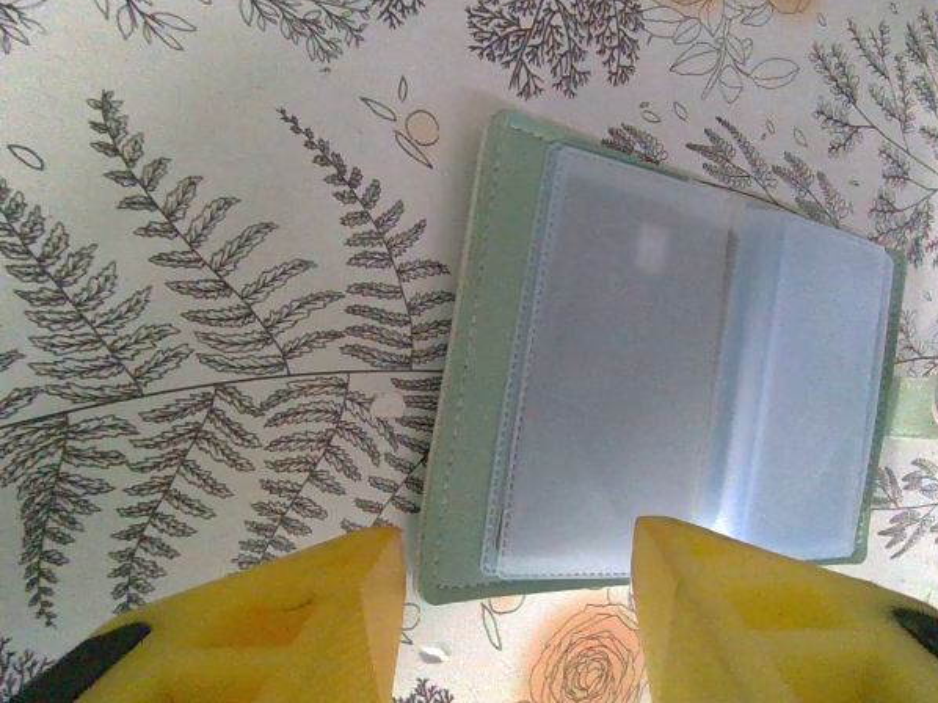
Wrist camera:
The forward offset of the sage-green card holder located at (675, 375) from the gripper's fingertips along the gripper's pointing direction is 60 millimeters.
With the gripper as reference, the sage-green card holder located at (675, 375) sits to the right.
